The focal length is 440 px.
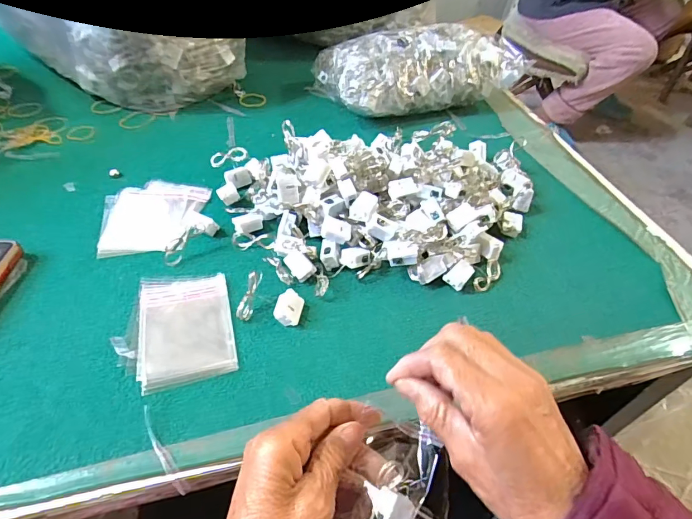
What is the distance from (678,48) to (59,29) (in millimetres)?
2548

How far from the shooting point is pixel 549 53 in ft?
4.700

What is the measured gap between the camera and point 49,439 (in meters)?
0.295

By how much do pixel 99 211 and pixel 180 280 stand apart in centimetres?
13.5

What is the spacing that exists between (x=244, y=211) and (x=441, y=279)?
0.210 meters

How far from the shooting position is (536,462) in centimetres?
21.7

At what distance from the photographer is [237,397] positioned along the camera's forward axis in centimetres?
32.2

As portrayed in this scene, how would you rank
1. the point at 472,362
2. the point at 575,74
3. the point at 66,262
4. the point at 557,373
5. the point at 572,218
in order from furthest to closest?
the point at 575,74 → the point at 572,218 → the point at 66,262 → the point at 557,373 → the point at 472,362

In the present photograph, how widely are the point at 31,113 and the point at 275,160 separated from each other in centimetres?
34.4

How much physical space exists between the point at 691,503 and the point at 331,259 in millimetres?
931

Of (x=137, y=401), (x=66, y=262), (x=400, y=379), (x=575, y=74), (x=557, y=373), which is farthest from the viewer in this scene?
(x=575, y=74)

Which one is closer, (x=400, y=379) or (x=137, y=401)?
(x=400, y=379)

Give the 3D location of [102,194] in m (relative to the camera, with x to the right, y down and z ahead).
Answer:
(-0.260, -0.069, 0.466)

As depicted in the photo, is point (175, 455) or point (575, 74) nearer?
point (175, 455)

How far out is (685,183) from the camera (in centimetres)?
152.3

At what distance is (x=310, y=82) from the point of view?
0.661m

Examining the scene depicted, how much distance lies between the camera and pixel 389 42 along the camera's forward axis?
585mm

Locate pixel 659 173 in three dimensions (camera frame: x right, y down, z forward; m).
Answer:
(1.106, -0.302, 1.535)

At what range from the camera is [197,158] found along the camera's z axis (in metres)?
0.521

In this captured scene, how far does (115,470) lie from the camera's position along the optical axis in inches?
11.08

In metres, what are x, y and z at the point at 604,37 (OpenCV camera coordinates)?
(0.798, -0.684, 1.343)

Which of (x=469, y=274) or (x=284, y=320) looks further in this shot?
(x=469, y=274)

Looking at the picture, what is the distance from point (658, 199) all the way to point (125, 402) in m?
1.761
